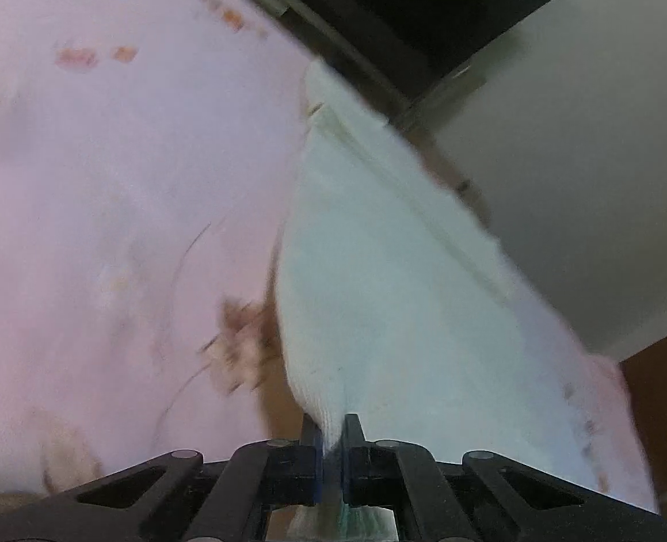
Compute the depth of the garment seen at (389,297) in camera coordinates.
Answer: Around 29.6 centimeters.
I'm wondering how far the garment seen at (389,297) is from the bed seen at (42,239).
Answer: Around 22.1 centimeters.
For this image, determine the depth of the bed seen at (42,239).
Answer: Around 12.9 centimeters.
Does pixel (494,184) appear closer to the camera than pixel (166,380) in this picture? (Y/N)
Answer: N.
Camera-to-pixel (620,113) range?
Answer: Around 118.9 centimeters.
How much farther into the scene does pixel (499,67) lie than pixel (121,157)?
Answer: Around 100.0 centimeters.
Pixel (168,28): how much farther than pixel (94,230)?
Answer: Around 14.5 centimeters.
